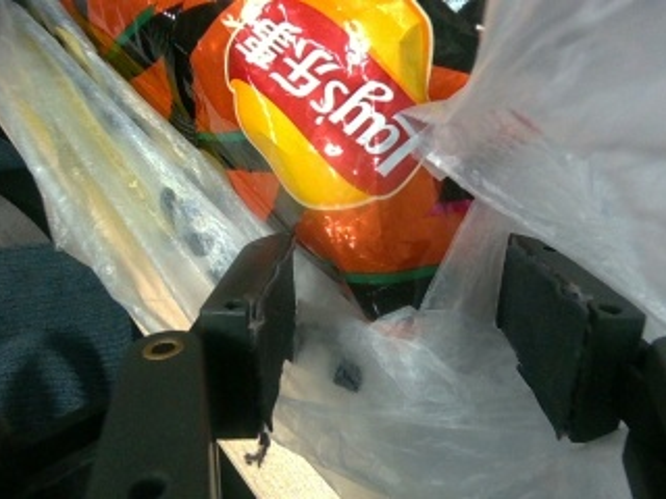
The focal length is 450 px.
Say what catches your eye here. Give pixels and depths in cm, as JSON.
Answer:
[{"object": "packet", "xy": [329, 94], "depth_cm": 11.4}]

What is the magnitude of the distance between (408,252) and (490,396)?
44 millimetres

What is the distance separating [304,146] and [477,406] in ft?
0.264

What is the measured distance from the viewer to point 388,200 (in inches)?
4.71

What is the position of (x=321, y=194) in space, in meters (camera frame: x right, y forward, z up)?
(-0.003, 0.119, 0.014)

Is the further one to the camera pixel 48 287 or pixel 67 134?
pixel 48 287

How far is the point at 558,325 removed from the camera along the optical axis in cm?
8.1

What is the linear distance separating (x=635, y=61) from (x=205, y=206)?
0.426 feet

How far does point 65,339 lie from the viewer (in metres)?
0.239

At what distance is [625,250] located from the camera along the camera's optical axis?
0.416ft

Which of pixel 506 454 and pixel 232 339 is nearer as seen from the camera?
pixel 232 339

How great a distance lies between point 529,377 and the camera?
0.297ft

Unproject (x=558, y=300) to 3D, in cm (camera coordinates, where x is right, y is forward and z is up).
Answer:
(4.1, 8.1, -0.9)

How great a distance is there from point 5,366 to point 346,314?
0.191 meters

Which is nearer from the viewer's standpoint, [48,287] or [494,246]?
[494,246]

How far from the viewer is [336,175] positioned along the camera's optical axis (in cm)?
11.8

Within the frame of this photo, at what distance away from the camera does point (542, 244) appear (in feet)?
0.323

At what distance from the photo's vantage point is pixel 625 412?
73 mm
